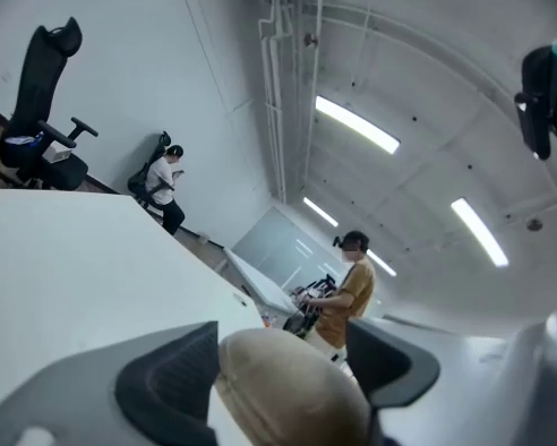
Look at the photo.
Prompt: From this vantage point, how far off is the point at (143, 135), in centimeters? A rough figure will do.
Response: roughly 162 centimeters

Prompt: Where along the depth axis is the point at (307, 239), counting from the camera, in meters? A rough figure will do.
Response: roughly 5.07 meters

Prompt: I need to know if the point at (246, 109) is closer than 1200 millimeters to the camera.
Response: nope

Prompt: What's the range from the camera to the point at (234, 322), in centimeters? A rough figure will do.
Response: roughly 37 centimeters

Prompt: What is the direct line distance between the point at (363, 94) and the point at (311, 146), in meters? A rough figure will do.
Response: roughly 1.97 meters

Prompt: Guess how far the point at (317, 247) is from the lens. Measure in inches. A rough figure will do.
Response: roughly 196 inches

